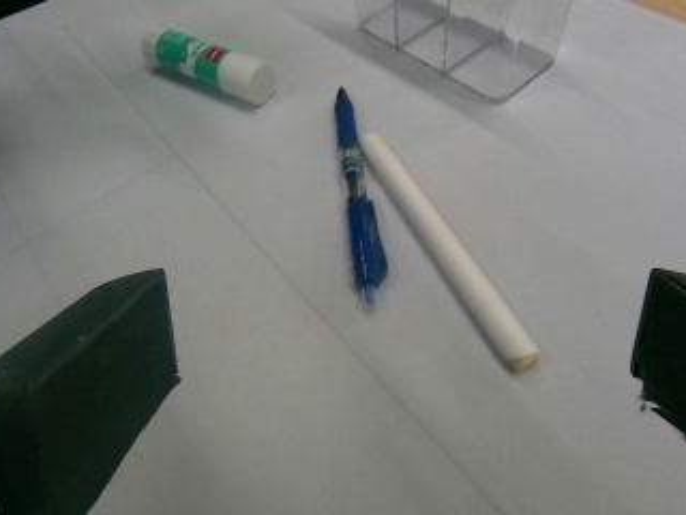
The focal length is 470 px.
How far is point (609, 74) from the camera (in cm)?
27.9
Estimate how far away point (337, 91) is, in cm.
29.3
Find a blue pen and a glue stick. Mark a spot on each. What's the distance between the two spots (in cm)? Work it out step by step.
Blue pen: pixel (367, 252), depth ≈ 21.3 cm
Glue stick: pixel (221, 69), depth ≈ 28.0 cm
Offset in the image plane ≈ 14.0 cm
Depth offset = 28.0 - 21.3 = 6.7 cm
Straight-line distance = sqrt(offset in the image plane^2 + depth offset^2) = sqrt(14.0^2 + 6.7^2) = 15.5 cm
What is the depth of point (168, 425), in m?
0.188
